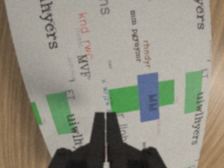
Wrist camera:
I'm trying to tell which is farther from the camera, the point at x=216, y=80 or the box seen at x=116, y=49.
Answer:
The point at x=216, y=80.
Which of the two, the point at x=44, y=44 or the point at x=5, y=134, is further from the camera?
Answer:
The point at x=5, y=134.
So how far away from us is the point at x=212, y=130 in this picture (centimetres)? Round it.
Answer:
About 22 cm.
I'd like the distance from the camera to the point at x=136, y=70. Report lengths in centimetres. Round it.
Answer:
About 14 cm.
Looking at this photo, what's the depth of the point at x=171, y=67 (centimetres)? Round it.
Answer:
About 14 cm.
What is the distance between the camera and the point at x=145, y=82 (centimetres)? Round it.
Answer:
About 14 cm.
